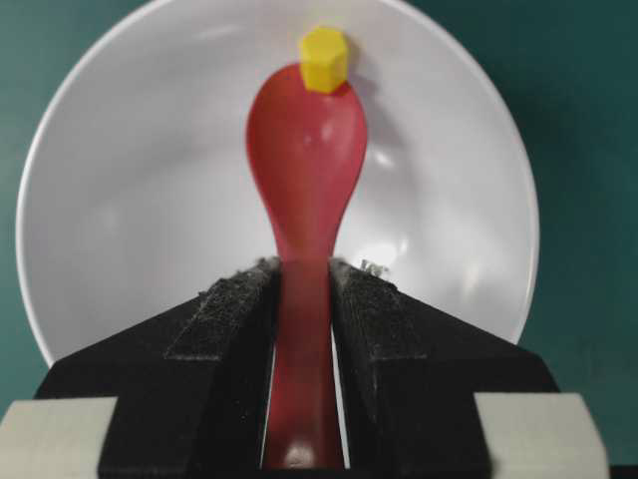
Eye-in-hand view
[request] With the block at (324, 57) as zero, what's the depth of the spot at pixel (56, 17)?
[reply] About 7.0 cm.
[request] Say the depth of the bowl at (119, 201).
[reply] About 21.5 cm.
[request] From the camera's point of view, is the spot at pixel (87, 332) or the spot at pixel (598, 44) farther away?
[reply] The spot at pixel (598, 44).
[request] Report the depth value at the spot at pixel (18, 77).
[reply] About 26.0 cm.
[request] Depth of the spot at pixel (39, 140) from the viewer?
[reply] About 18.8 cm.
